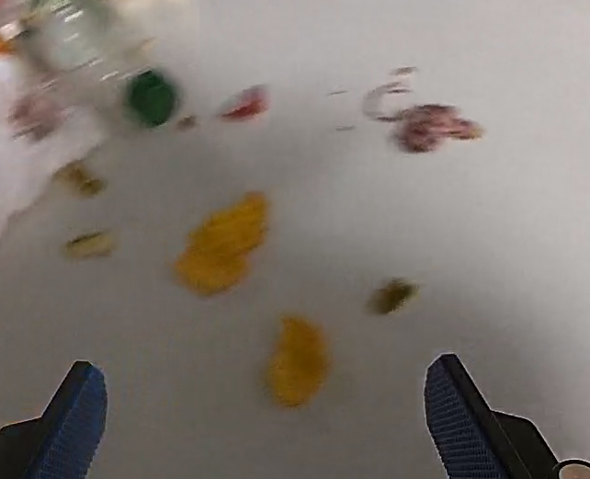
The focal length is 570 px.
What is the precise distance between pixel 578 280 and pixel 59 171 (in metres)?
0.32

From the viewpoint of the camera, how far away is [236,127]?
1.153 feet

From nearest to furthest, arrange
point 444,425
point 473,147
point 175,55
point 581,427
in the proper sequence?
point 444,425, point 581,427, point 473,147, point 175,55

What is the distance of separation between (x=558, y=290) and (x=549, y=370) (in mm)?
46

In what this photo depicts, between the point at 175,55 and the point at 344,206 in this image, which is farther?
the point at 175,55

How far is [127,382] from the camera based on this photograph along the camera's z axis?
0.27 metres

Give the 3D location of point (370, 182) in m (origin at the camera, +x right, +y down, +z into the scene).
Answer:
(0.044, -0.033, 0.323)

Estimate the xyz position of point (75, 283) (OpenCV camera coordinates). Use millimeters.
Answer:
(-124, 25, 302)

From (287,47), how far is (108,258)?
19.5 centimetres

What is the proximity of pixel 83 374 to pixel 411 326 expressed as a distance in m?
0.20

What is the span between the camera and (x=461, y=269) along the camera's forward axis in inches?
11.50

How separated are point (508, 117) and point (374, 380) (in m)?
0.19

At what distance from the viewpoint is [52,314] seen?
0.963 feet

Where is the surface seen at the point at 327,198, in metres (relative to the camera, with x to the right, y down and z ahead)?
(0.019, -0.023, 0.320)

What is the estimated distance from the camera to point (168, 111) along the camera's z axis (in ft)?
1.09

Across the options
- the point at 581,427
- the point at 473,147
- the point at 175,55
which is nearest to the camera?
the point at 581,427

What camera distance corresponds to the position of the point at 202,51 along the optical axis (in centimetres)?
39.0

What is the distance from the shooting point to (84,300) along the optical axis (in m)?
0.30

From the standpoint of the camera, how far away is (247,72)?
376 mm

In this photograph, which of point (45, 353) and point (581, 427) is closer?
point (581, 427)

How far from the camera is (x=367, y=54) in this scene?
377 millimetres

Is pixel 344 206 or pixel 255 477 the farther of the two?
pixel 344 206

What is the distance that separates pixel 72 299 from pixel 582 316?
27.9cm
